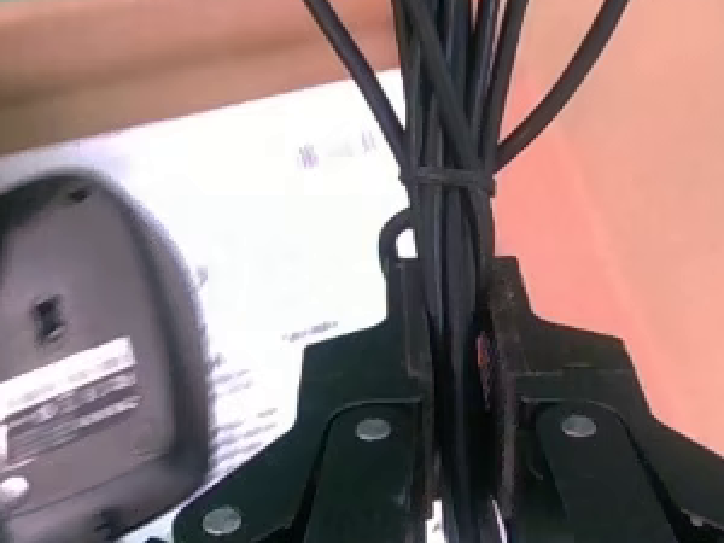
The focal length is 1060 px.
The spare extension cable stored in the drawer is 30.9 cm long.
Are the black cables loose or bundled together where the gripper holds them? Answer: Bundled together
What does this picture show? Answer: A black gripper holds a tied bundle of black cables above a white printed sheet, with a dark computer mouse lying upside down on the left.
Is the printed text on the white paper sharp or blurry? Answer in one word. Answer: Blurry
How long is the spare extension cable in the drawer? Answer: 30.9 cm
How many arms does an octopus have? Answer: An octopus has eight arms.
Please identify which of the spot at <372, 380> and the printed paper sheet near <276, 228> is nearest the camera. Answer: The spot at <372, 380>.
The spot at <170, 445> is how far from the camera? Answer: 24.8 cm.
